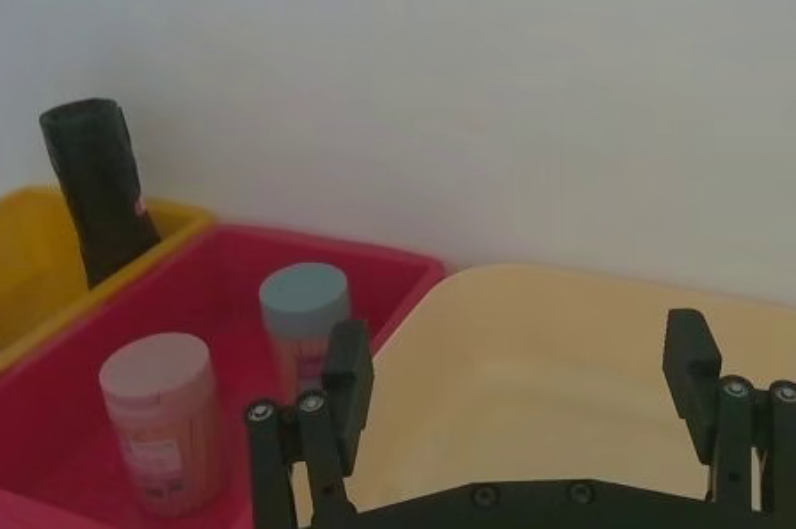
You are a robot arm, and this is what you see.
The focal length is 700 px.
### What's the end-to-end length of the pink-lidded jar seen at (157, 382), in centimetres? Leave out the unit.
9.0

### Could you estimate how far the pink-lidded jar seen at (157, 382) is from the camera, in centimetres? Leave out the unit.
32.4

